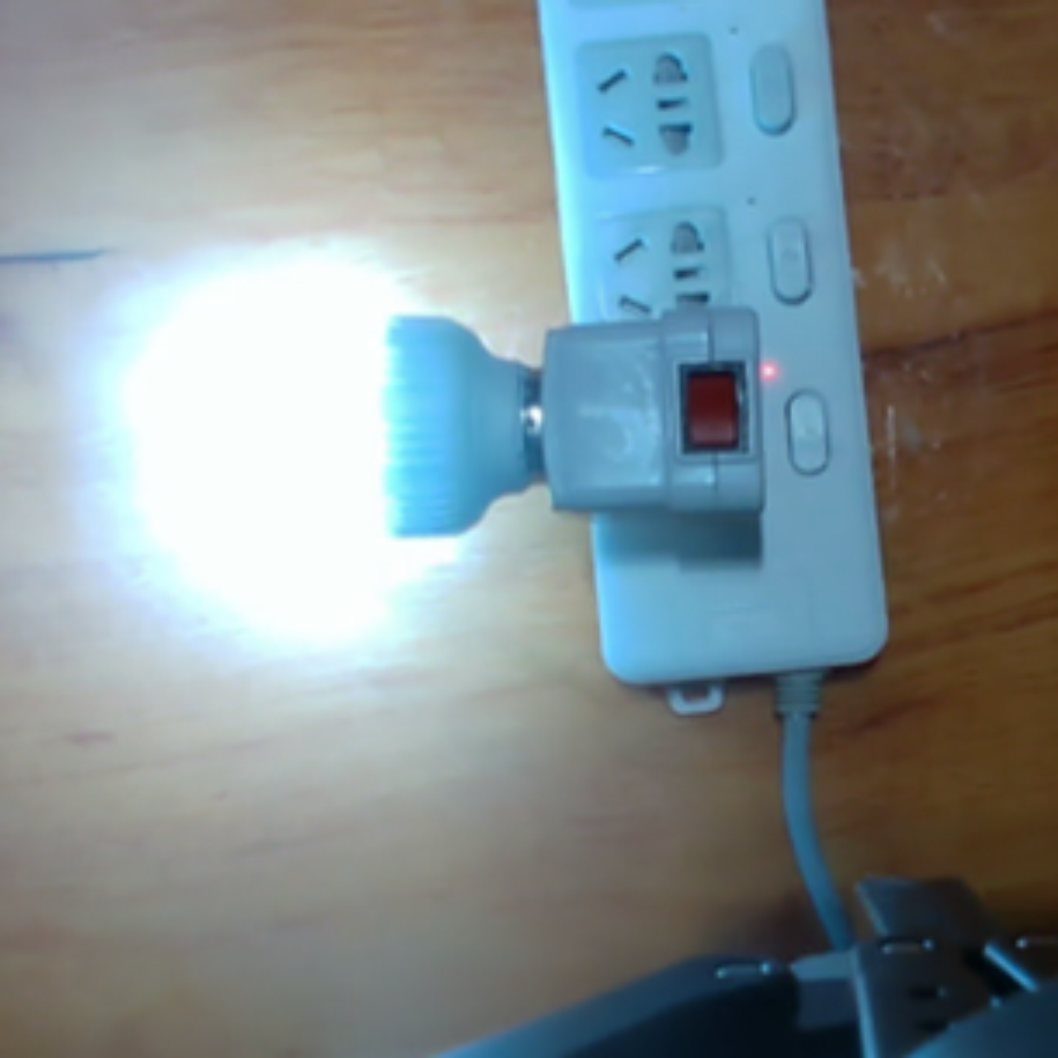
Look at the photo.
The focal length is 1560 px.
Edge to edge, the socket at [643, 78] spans 32 mm.
